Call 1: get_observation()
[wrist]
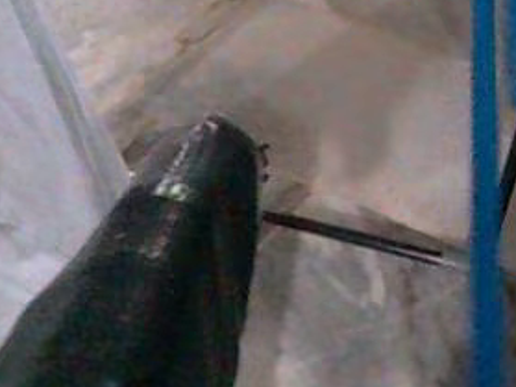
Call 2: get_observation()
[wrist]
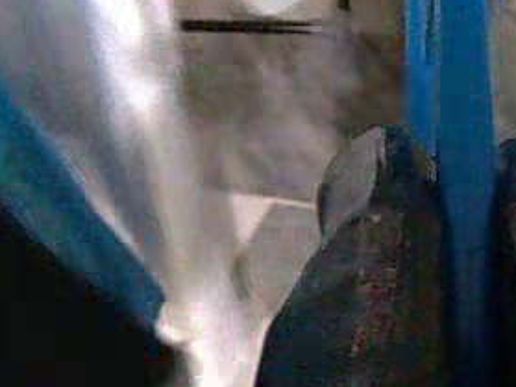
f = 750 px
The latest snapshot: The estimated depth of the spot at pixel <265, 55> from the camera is 1027 millimeters.
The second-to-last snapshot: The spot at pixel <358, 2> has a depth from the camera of 1078 millimeters.
